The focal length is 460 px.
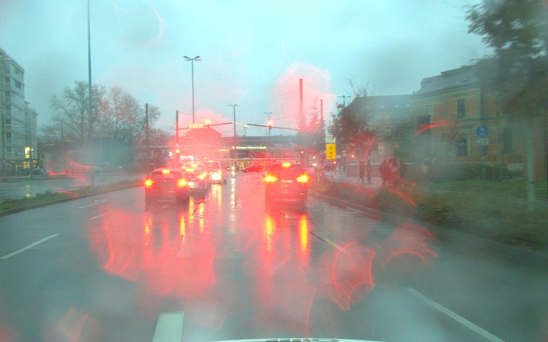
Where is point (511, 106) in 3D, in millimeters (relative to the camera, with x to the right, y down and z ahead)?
(4370, -1106, 8654)

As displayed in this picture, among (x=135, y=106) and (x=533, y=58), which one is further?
(x=135, y=106)

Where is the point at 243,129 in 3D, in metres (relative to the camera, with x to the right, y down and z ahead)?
(-3.87, -4.11, 51.42)

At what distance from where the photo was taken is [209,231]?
50632mm

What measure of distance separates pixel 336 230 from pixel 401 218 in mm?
13524

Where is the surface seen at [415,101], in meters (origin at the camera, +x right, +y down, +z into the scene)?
(20.69, -9.68, 69.76)

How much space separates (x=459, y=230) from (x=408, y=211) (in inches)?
112

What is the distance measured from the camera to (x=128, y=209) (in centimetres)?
1832

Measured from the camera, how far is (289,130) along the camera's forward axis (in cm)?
2694

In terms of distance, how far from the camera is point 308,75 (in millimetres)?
26562

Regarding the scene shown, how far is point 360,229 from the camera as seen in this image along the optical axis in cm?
2651

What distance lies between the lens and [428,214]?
12261mm

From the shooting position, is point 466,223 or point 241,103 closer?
point 466,223

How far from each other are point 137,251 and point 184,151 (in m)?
43.1

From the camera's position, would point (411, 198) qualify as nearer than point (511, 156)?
Yes

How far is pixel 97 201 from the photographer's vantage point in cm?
2083

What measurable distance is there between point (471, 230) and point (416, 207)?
2.50 metres

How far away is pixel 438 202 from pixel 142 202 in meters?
11.7

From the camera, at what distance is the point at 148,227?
18.5 meters

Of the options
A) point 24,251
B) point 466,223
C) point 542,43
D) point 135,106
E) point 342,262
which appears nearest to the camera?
point 24,251

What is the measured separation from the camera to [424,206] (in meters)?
12.6

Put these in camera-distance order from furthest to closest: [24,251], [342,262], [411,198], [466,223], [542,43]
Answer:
[342,262] → [411,198] → [466,223] → [542,43] → [24,251]

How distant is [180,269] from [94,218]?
756 centimetres
